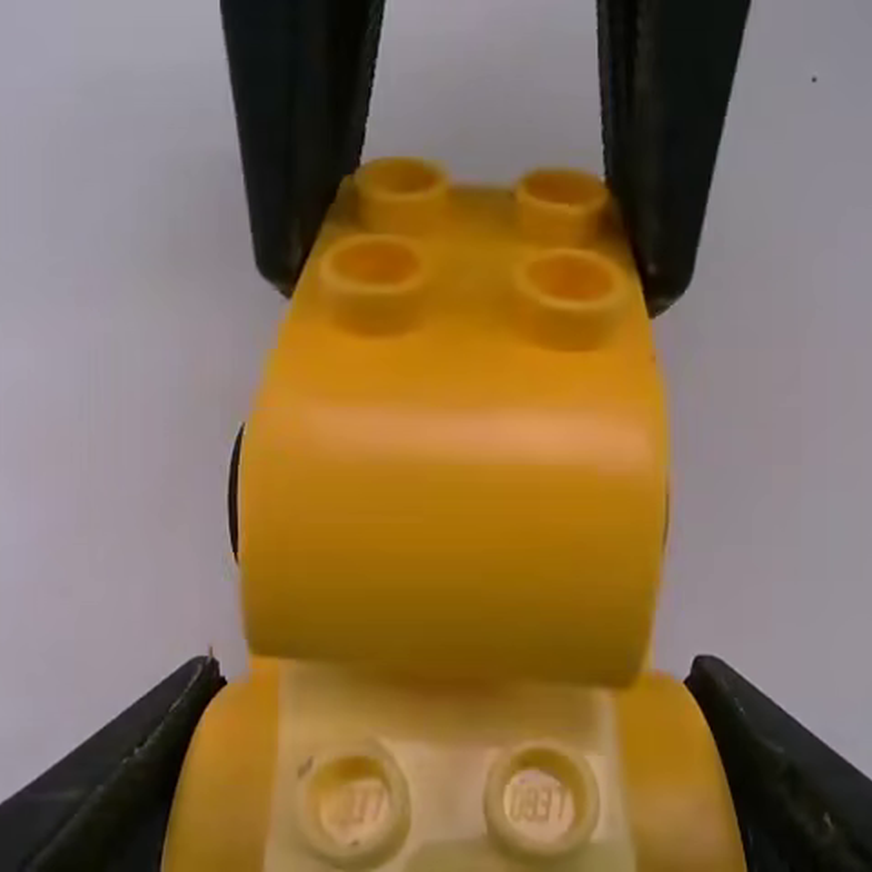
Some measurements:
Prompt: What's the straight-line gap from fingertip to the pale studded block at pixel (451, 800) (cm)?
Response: 3.5 centimeters in a straight line.

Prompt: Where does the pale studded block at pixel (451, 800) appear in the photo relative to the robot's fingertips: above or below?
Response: In the photo, the pale studded block at pixel (451, 800) is below the robot's fingertips.

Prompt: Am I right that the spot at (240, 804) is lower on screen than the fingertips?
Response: Yes.

